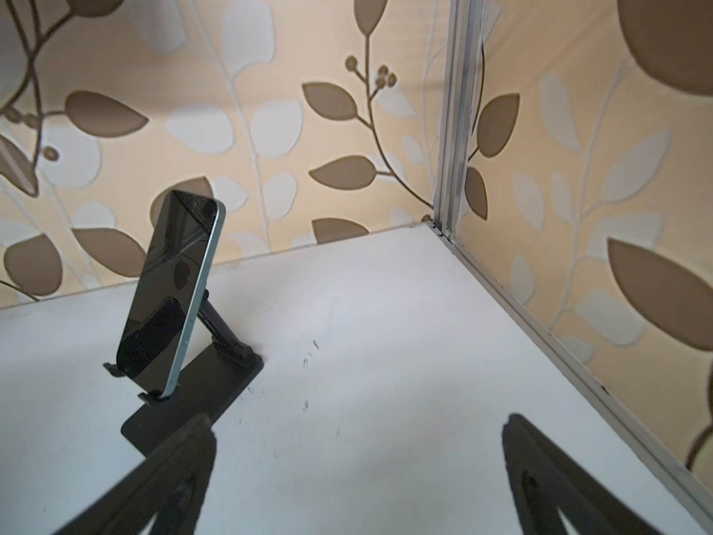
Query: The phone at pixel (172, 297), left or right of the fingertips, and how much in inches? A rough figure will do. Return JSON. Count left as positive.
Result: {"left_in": 6}
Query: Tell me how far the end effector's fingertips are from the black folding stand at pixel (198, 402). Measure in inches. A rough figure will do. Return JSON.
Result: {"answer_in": 10}
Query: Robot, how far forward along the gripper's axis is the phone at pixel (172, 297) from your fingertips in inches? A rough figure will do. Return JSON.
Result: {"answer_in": 5}
